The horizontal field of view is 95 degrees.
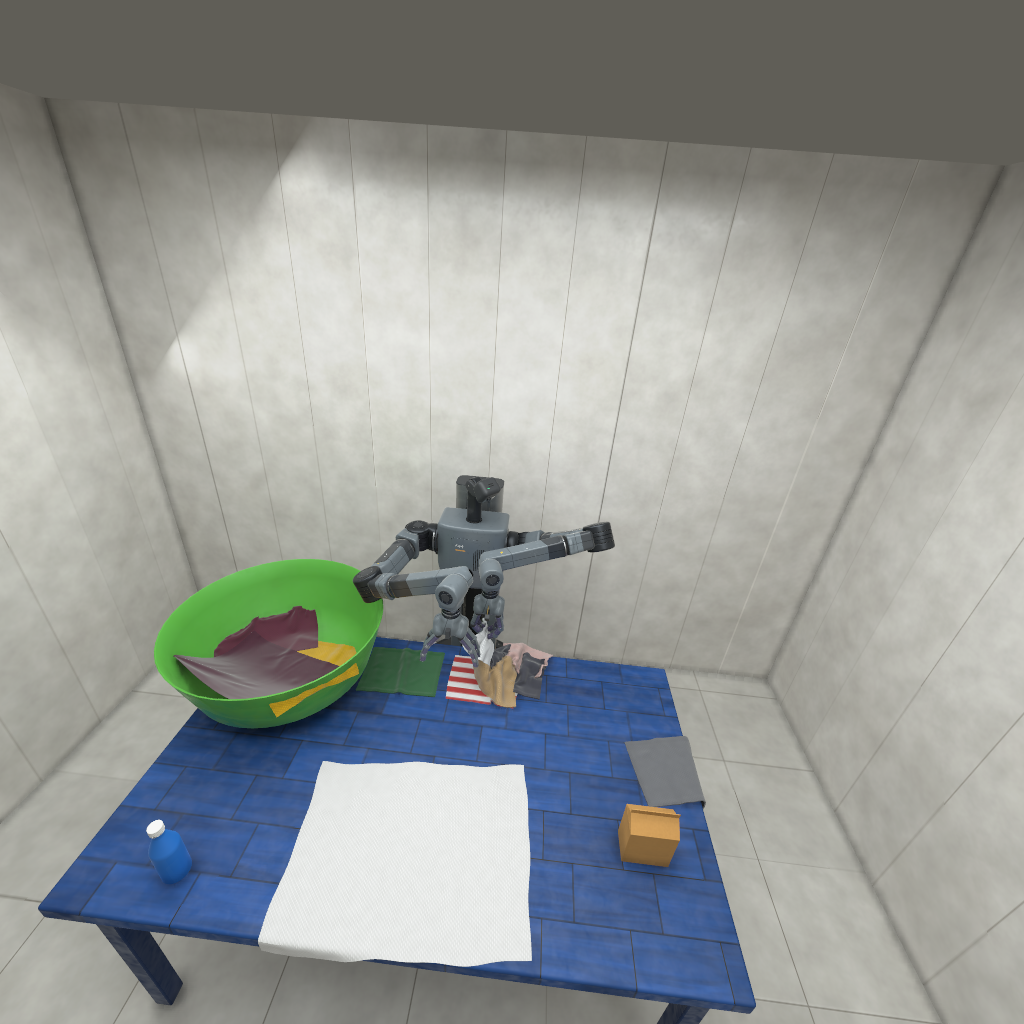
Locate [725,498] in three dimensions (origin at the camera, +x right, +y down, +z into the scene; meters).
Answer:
(1.080, -0.068, 2.361)

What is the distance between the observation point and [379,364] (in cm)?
218.4

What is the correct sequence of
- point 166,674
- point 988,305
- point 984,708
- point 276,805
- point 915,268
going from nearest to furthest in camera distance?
point 276,805
point 166,674
point 984,708
point 988,305
point 915,268

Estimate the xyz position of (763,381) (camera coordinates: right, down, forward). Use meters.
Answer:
(1.123, -0.583, 2.084)

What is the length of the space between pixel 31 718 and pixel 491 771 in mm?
2052

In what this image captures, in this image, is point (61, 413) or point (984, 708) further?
point (61, 413)

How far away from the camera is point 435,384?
220.7cm

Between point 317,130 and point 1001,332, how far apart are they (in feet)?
8.506

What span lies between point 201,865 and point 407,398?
1.820 meters

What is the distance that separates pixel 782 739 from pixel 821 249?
238.2cm

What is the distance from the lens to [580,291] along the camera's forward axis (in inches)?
77.68

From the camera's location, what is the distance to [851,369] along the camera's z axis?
2032mm

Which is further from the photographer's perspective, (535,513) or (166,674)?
(535,513)

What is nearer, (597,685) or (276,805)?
(276,805)

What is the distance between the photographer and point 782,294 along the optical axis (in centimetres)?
191.9

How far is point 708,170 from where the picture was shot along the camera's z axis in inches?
68.83

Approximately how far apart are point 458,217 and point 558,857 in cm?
224.8

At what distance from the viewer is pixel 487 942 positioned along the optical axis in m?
1.115

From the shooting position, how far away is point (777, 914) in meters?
1.828

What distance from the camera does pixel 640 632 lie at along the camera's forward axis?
281.1 cm

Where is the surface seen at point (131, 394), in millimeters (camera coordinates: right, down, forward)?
(-1894, -585, 2322)

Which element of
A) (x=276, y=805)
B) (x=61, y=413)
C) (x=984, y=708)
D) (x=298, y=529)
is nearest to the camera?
(x=276, y=805)

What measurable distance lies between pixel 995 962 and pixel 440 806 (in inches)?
70.33
